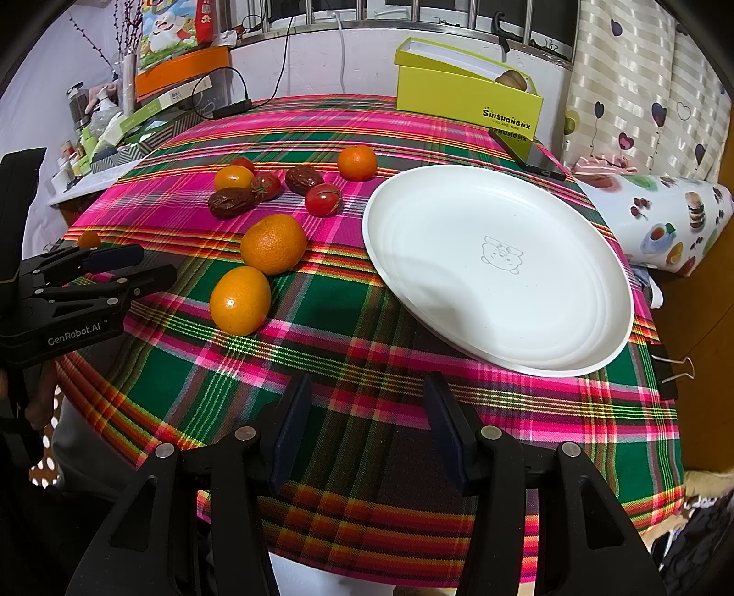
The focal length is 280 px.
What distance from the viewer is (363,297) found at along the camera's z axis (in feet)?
0.519

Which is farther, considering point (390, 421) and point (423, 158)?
point (423, 158)

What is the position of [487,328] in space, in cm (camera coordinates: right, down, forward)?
(6.6, 1.1, 14.1)

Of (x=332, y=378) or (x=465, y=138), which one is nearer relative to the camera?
(x=332, y=378)

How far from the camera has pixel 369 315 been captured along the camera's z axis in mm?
151

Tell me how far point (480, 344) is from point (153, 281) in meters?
0.197

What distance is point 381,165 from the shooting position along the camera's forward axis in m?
0.265

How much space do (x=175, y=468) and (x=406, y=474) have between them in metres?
0.086

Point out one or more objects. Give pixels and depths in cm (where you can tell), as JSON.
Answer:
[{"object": "dark phone", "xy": [528, 154], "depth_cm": 30.7}, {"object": "white plate", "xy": [500, 271], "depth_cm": 16.6}, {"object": "patterned cushion", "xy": [665, 225]}]

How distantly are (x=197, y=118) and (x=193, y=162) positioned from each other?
0.378 m

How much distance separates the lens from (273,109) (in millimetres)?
482

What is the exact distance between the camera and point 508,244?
0.182 metres

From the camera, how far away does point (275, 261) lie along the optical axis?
152mm

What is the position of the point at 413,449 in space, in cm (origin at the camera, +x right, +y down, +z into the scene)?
(2.0, 6.0, 10.7)

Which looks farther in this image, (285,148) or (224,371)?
(285,148)

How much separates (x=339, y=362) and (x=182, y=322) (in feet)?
0.335

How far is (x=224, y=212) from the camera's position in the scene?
20.1cm

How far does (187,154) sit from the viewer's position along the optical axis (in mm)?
342
